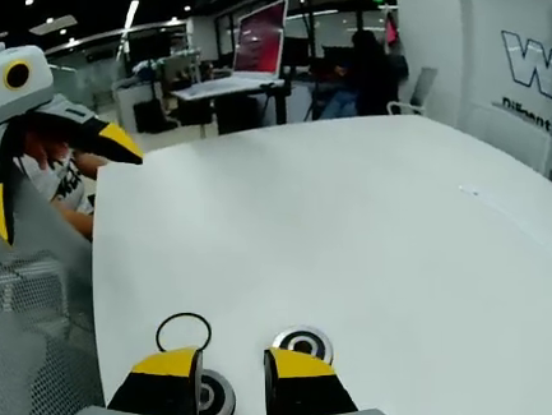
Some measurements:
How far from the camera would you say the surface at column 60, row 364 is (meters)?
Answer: 0.133 m
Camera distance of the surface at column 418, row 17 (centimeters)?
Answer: 145.4 cm
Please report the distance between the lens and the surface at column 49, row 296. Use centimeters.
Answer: 16.8 cm
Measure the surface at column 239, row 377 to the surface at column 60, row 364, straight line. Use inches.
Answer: 5.6 in
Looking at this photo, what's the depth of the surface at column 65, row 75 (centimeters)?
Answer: 308.4 cm
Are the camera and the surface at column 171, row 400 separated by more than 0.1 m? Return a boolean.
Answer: False
